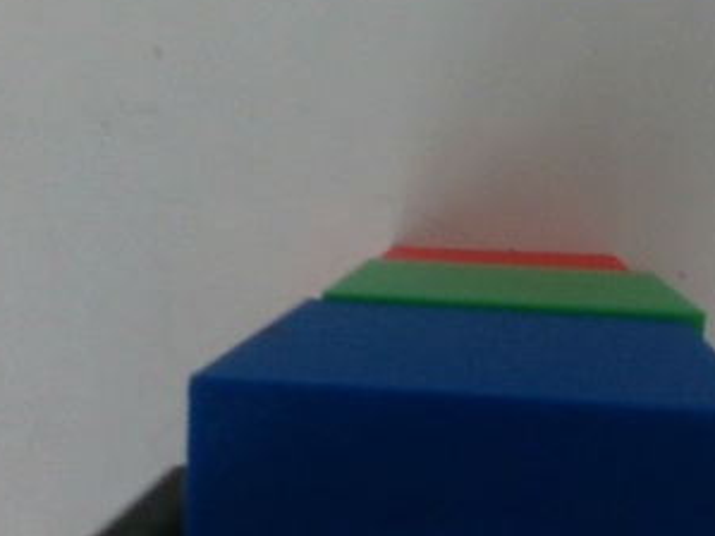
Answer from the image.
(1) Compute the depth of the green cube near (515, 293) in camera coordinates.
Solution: Roughly 16.7 cm from the viewpoint.
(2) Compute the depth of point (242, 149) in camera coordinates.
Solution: Roughly 23.6 cm from the viewpoint.
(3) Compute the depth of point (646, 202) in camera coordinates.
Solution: Roughly 22.6 cm from the viewpoint.
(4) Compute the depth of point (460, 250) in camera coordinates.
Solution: Roughly 23.0 cm from the viewpoint.
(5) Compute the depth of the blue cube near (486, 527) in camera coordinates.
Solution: Roughly 9.4 cm from the viewpoint.
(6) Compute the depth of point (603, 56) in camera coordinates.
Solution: Roughly 22.4 cm from the viewpoint.
